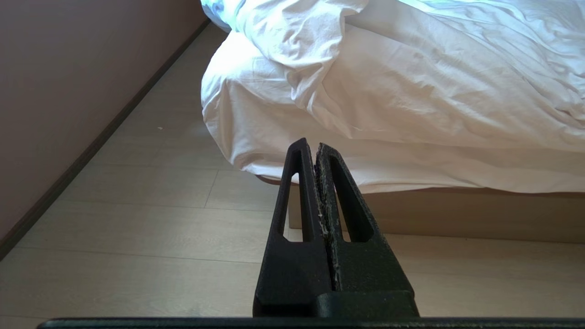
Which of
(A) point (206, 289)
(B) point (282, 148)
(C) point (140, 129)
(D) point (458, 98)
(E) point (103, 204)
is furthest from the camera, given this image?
(C) point (140, 129)

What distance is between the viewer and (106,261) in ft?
2.974

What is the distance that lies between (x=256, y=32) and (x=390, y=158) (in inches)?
15.14

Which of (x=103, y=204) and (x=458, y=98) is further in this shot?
(x=103, y=204)

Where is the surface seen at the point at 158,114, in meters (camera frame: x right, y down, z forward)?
(-0.658, -0.261, 1.471)

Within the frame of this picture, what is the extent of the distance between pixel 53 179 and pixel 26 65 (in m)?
0.397

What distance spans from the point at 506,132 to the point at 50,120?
1.364m

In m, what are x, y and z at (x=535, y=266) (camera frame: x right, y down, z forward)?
(0.720, 0.291, 0.879)

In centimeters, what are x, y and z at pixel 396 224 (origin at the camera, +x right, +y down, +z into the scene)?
(31.5, 17.2, 90.8)

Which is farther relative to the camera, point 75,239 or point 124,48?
point 124,48

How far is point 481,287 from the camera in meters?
0.844

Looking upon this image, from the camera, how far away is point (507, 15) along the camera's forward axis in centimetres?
64.8

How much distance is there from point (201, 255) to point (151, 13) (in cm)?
141.9

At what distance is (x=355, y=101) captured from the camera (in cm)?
55.4

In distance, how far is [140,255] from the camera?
91.6 centimetres

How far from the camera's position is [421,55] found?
538mm

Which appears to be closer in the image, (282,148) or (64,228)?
(282,148)

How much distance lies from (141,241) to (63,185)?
1.483 ft

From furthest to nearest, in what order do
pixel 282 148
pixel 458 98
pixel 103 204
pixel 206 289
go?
pixel 103 204, pixel 206 289, pixel 282 148, pixel 458 98

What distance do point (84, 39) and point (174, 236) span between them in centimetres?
89.8

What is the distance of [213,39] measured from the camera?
7.060 feet

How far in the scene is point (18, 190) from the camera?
0.969 meters

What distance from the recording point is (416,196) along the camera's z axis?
804 mm
